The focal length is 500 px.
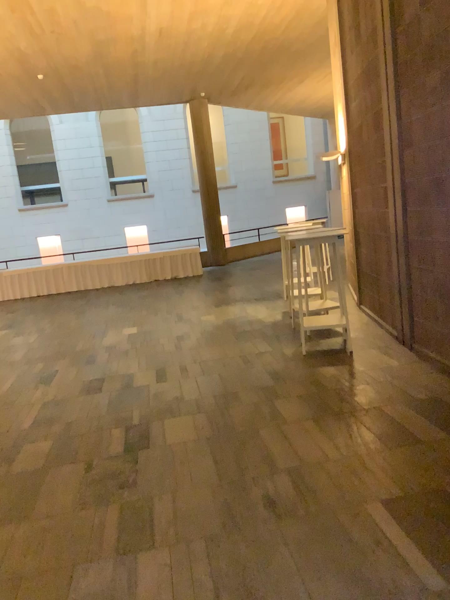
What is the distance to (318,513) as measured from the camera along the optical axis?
2.41 metres

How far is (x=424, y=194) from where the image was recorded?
4156 millimetres

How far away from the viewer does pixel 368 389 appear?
12.8 feet

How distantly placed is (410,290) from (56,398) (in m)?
3.43

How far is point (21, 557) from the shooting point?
2.34 m

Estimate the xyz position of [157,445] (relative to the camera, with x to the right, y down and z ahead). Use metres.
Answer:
(-0.45, 1.02, 3.36)

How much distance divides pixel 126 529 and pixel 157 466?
24.1 inches

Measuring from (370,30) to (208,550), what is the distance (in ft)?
15.1

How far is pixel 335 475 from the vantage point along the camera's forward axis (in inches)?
107

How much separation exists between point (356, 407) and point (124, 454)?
65.2 inches

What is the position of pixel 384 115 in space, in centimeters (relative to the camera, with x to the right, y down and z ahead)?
(152, -169, 472)

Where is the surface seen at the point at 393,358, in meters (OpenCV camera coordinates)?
(1.55, 0.60, 4.56)

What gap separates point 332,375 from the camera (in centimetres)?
431

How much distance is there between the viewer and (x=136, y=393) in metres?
4.44

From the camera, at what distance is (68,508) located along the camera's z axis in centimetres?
272

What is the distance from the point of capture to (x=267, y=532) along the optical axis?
2.32m

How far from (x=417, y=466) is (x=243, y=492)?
0.96 meters

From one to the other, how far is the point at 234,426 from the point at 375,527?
1408 millimetres
